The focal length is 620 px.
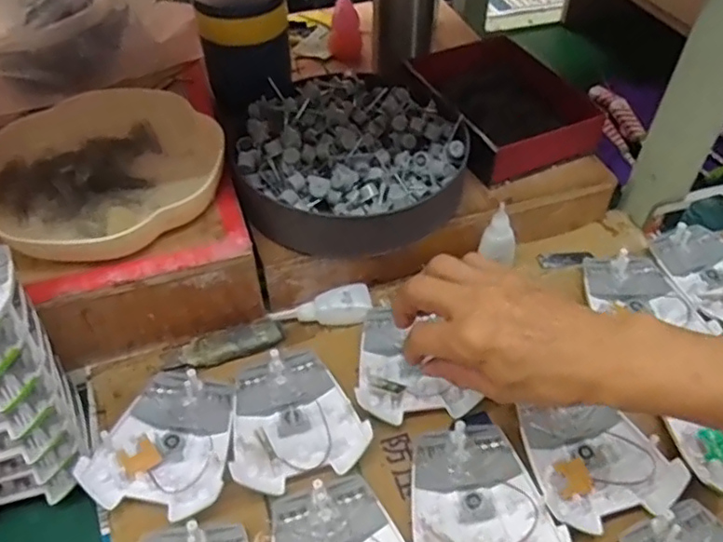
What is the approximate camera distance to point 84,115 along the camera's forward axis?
1.863 feet

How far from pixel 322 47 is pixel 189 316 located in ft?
1.306

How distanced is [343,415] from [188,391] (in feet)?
0.409

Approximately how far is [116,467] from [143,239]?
0.170 m

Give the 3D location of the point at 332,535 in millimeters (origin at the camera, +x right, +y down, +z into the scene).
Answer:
(-20, 182, 425)

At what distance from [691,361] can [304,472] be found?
0.873 feet

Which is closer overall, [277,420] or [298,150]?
[277,420]

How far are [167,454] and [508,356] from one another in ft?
0.863

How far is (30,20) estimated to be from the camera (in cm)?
57.2

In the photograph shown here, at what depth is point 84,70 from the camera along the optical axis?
0.677 m

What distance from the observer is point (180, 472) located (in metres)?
0.453

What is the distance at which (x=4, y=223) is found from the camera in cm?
50.4

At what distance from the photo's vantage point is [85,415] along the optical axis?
0.499m

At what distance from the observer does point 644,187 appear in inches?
24.09

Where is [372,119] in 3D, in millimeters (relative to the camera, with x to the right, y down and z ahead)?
(10, -146, 598)

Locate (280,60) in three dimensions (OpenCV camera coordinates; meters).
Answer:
(-0.086, -0.224, 0.658)

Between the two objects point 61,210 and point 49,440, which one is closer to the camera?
point 49,440

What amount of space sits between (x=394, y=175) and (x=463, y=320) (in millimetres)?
206

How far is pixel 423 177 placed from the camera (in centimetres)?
55.4

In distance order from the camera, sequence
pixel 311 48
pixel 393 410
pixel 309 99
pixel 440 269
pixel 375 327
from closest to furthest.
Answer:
pixel 440 269 → pixel 393 410 → pixel 375 327 → pixel 309 99 → pixel 311 48

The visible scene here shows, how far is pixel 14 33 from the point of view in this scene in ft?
1.874

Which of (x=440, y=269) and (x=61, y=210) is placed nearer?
(x=440, y=269)

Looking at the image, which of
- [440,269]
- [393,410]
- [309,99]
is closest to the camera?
[440,269]
